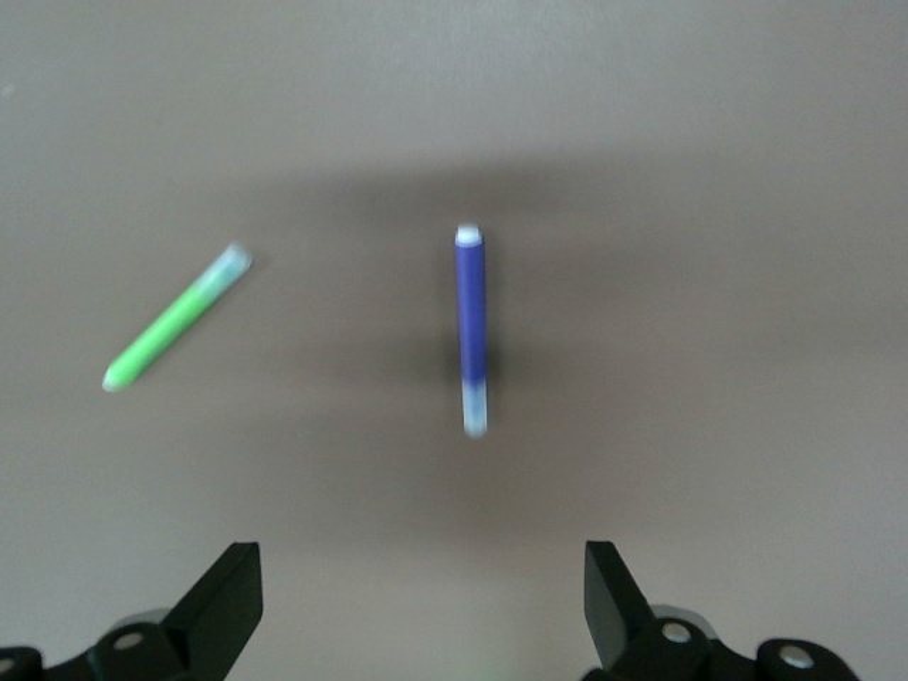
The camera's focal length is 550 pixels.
The purple pen lies roughly 18 centimeters from the fingertips.
